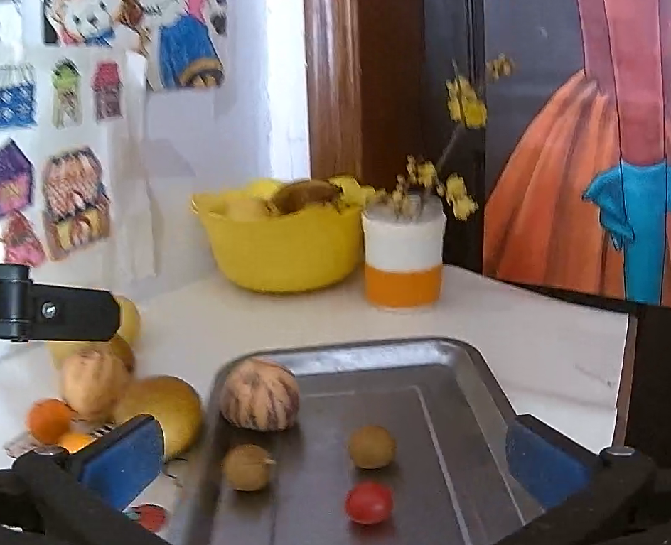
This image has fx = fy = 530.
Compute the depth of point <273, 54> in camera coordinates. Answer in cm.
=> About 65.7 centimeters.
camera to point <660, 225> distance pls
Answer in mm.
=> About 666 millimeters.
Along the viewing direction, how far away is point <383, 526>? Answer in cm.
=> About 24.8 centimeters.
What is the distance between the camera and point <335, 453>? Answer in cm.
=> About 30.7 centimeters.
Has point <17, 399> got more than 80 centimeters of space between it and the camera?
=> No.
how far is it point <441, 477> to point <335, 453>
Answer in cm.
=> About 6.6 centimeters.
